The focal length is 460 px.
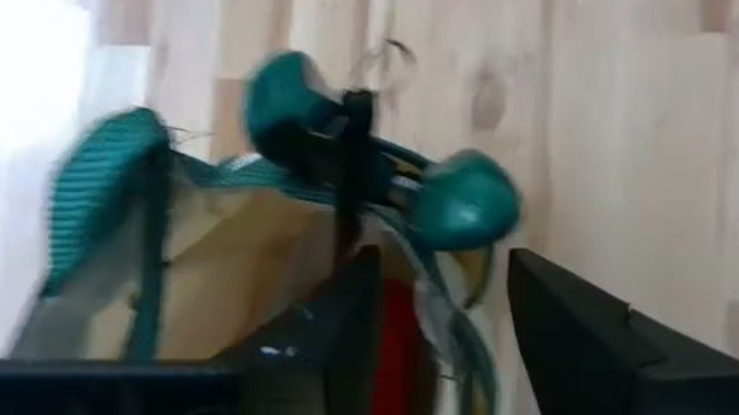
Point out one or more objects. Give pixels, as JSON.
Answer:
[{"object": "green-handled shears", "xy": [437, 193]}]

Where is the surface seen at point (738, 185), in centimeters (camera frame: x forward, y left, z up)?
(20.9, -17.9, 1.1)

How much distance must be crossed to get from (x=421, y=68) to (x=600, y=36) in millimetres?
94

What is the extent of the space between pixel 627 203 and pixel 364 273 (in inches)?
7.30

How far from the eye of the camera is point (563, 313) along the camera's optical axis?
73mm

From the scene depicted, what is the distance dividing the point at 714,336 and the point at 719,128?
101 millimetres

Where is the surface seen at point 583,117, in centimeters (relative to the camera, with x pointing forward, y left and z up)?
(22.6, -10.9, 4.6)

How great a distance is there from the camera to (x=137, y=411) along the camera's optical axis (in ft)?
0.12

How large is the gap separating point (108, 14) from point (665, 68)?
0.32 m

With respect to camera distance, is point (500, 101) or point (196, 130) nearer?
point (500, 101)

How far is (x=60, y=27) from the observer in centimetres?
30.1

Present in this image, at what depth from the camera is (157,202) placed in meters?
0.10

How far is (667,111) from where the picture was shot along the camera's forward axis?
0.711 feet

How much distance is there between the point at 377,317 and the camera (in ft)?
0.31

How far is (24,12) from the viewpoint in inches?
12.09

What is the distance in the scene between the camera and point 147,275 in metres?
0.10

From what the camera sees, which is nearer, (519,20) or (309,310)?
(309,310)

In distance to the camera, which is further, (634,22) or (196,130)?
(196,130)
